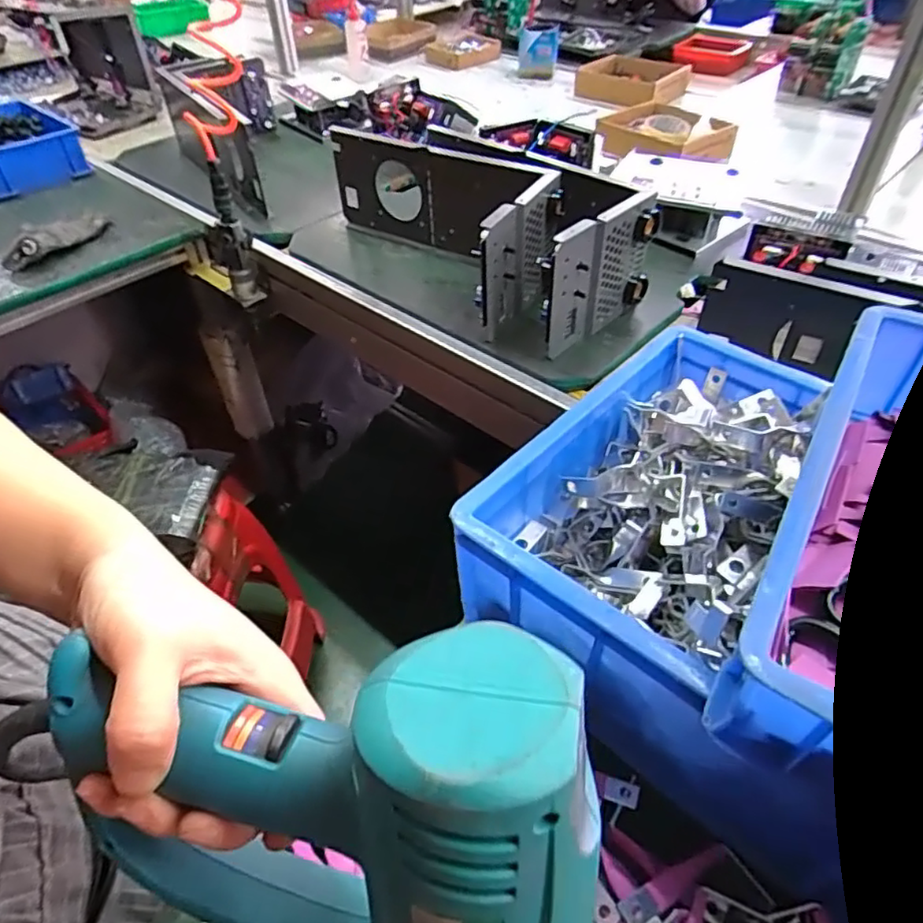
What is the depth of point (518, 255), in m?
0.774
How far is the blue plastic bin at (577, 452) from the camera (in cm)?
48.2
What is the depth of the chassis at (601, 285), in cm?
75.7
